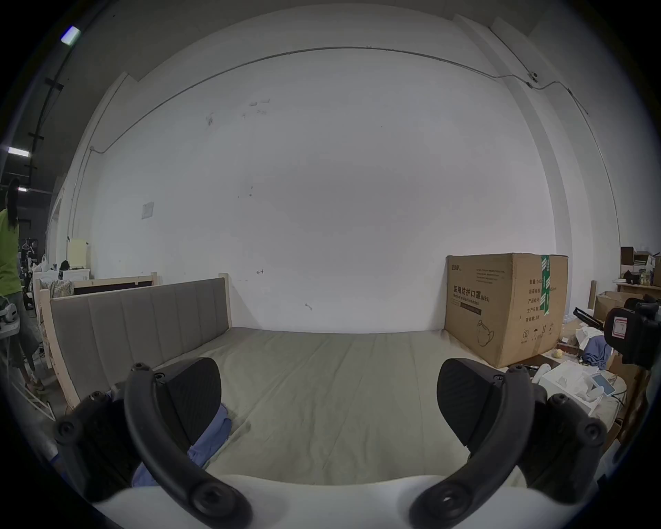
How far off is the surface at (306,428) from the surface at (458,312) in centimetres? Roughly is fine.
104
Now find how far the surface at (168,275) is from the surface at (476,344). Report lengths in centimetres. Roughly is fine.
229
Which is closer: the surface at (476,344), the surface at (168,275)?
surface at (476,344)
